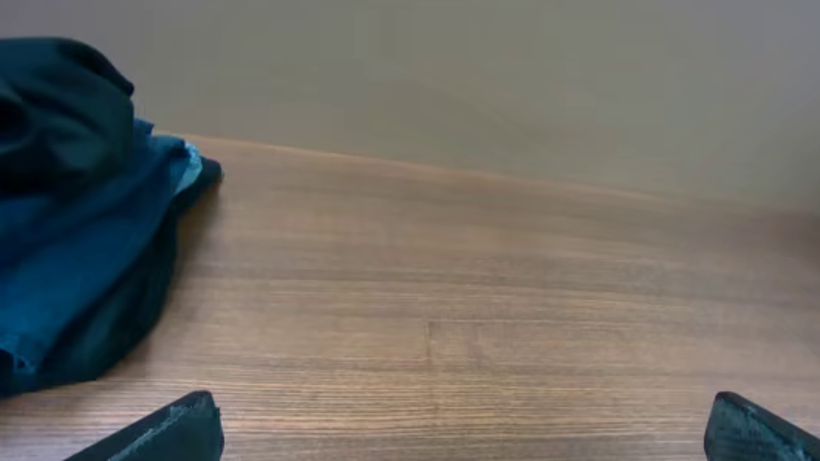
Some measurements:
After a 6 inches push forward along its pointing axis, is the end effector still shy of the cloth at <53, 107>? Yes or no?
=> yes
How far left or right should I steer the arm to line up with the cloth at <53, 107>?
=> It's 0.247 metres to the left.
